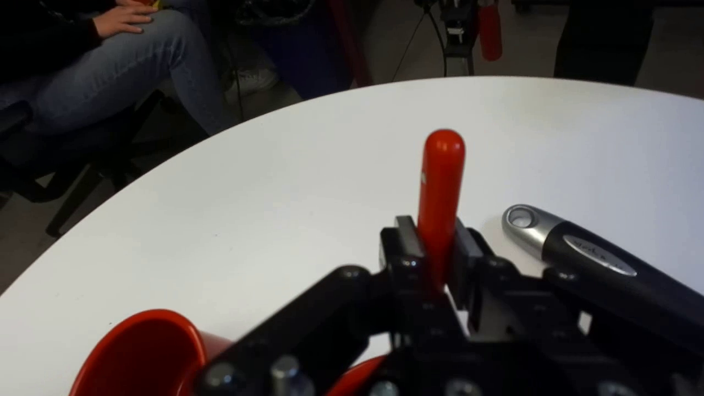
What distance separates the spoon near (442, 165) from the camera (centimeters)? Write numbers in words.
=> fourteen centimetres
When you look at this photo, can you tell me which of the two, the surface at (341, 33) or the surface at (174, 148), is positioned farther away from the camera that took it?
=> the surface at (174, 148)
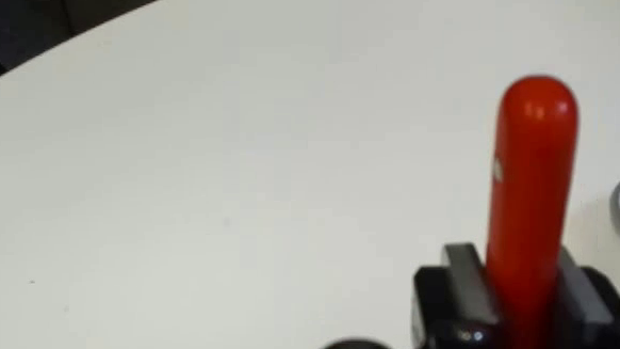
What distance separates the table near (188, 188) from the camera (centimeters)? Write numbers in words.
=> thirty-three centimetres
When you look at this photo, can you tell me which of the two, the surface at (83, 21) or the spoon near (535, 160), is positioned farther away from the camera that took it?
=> the surface at (83, 21)
